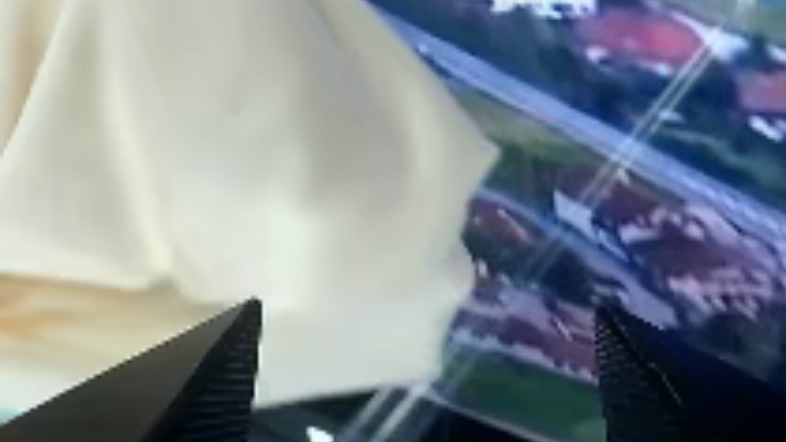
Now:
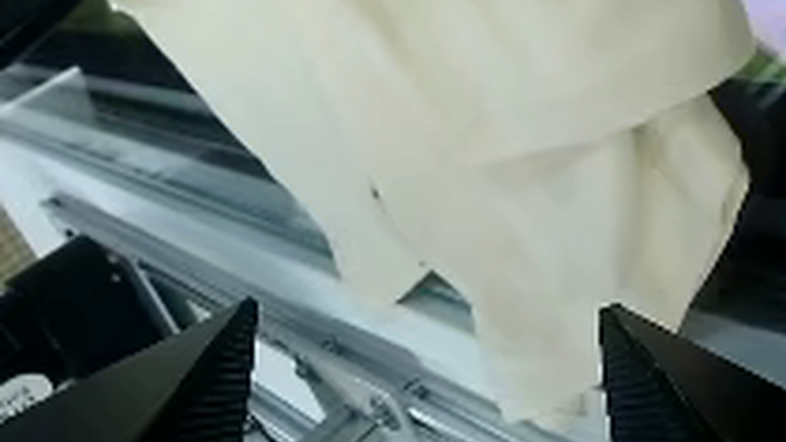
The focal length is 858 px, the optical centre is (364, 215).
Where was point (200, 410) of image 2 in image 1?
on the gripper
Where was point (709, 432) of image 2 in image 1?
on the gripper
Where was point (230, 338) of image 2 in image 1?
on the gripper
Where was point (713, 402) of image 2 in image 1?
on the gripper
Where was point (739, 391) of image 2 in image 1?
on the gripper
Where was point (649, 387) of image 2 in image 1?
on the gripper
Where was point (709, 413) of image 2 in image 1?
on the gripper
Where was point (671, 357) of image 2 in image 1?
on the gripper
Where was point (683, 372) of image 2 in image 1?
on the gripper
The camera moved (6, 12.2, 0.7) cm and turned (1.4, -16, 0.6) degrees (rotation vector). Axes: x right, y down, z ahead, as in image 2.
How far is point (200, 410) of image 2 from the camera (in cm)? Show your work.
Match in image 1: it moves with the camera, so can't triangulate
Depth by eye ~ 14.1 cm
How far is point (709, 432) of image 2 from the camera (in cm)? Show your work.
Match in image 1: it moves with the camera, so can't triangulate
Depth by eye ~ 13.1 cm
